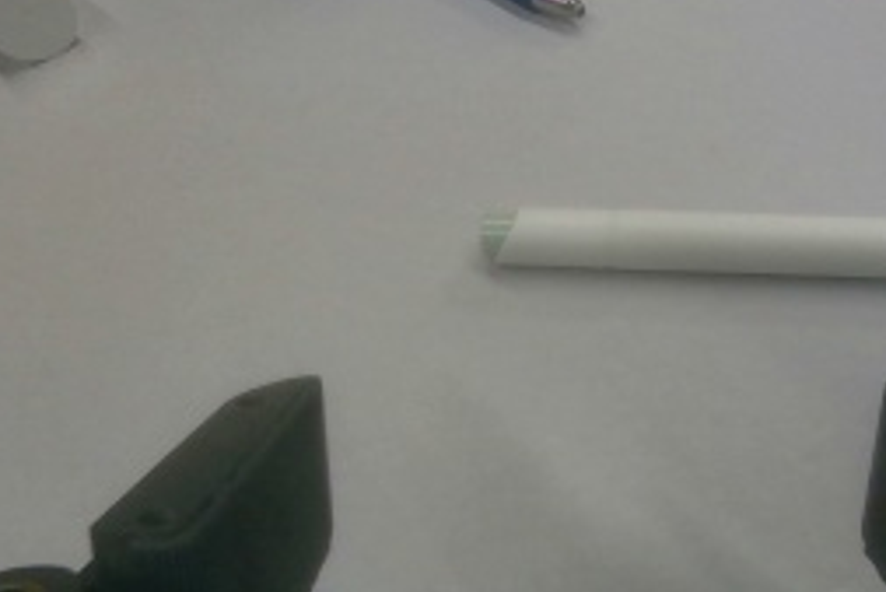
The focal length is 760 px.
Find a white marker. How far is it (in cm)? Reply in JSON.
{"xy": [845, 253], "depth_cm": 15.6}
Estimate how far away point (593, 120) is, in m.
0.197
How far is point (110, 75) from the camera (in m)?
0.225
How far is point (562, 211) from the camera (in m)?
0.166
